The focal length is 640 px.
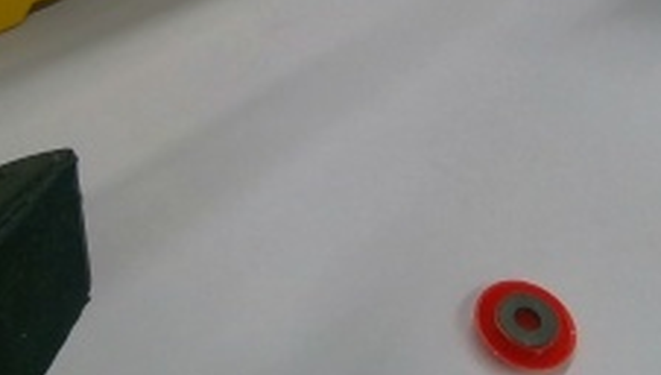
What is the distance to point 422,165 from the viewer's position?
0.792 ft

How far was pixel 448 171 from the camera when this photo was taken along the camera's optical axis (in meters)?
0.240

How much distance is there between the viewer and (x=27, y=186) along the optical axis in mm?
74

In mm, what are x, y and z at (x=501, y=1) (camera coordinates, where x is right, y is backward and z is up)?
(89, -325, 97)

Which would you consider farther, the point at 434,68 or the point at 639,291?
the point at 434,68

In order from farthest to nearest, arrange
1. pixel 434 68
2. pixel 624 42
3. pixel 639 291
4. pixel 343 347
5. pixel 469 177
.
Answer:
pixel 624 42
pixel 434 68
pixel 469 177
pixel 639 291
pixel 343 347

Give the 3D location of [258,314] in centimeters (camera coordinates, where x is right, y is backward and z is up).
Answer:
(-2.2, -19.4, -3.8)

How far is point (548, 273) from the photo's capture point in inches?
8.36

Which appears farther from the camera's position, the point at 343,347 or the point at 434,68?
the point at 434,68

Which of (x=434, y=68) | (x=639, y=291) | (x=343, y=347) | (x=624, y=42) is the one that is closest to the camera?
(x=343, y=347)

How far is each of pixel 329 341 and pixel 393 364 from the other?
0.064 feet

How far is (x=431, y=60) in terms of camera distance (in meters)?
0.286

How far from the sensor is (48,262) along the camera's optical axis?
0.253 ft

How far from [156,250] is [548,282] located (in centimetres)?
12.7

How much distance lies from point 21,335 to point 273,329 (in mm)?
122

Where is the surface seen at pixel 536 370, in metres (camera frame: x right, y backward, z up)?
(0.059, -0.189, -0.052)

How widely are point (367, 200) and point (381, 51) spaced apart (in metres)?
0.091

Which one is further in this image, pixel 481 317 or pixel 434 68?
pixel 434 68

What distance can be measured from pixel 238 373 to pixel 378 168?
0.306 feet

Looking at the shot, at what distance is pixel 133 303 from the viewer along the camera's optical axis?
19.4cm

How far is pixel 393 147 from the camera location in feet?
0.809

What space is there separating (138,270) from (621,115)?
204 millimetres

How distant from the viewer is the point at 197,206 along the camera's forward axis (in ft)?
0.724
